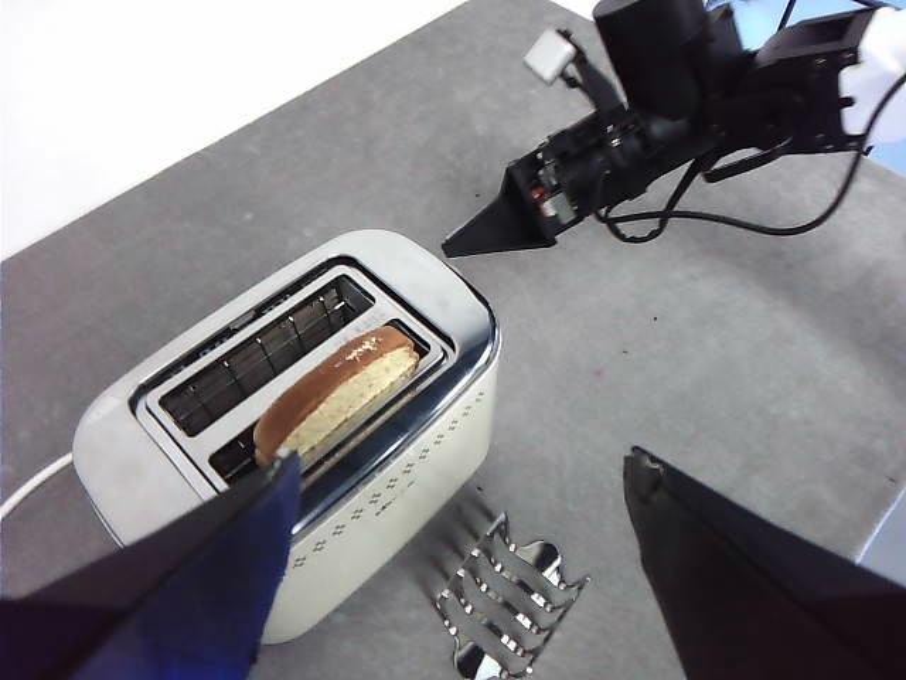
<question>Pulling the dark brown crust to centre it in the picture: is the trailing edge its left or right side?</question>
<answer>left</answer>
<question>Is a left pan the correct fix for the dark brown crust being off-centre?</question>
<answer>yes</answer>
